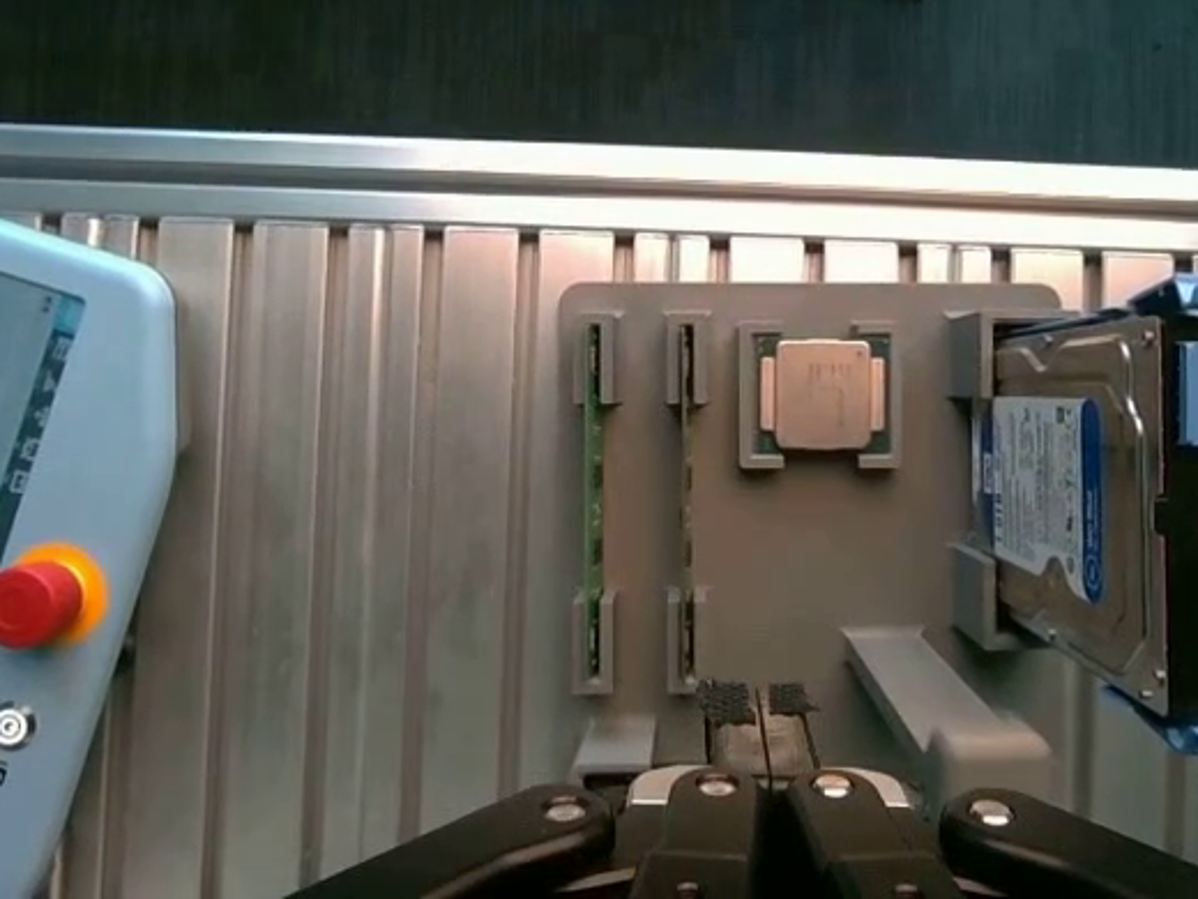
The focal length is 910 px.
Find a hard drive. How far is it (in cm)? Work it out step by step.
Position in the image: (1111, 427)
Opposite edges: (1108, 684), (1117, 313)
Apparent span = sqrt((1117 - 1108)**2 + (684 - 313)**2) = 371 px
Physical span ~ 10.4 cm
Depth = focal length * physical span / apparent span = 910 * 10.4 / 371 = 25.5 cm
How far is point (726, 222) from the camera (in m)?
0.385
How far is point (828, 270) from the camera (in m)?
0.384
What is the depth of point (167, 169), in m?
0.378
